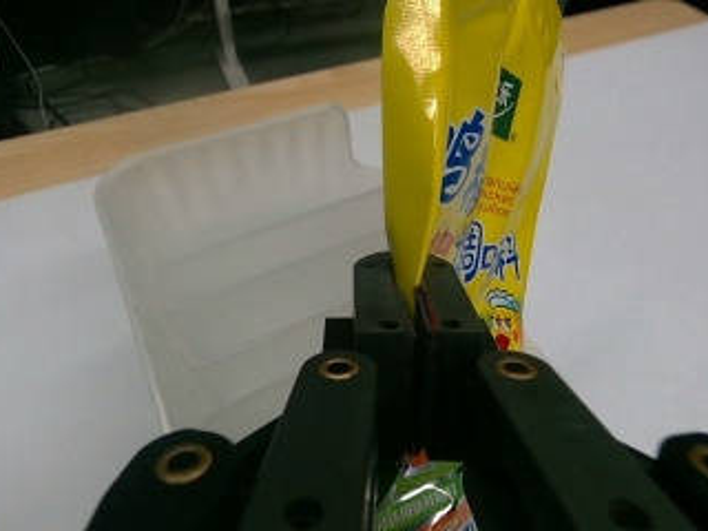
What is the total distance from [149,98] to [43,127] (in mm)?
310

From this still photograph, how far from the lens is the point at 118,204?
20.8cm

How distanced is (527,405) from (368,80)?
43.1 cm

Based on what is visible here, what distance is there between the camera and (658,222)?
1.067 feet

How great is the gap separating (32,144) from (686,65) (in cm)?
59.0

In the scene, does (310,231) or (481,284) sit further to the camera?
(310,231)

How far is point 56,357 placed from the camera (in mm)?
251

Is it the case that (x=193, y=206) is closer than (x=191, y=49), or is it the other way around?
(x=193, y=206)

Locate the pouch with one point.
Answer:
(463, 167)

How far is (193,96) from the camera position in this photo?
1505 millimetres

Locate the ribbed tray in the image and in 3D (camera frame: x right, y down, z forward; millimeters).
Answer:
[248,264], at (-54, -1, 245)

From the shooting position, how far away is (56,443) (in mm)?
224

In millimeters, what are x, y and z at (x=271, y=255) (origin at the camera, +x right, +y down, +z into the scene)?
(-43, -5, 250)

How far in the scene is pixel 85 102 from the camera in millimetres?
1464

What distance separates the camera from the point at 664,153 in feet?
1.215

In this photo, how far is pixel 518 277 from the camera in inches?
5.93

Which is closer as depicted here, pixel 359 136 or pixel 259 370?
pixel 259 370

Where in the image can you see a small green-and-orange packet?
(421, 498)

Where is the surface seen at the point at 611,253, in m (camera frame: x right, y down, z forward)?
(0.165, -0.008, 0.306)

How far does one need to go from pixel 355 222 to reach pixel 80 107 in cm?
151.2
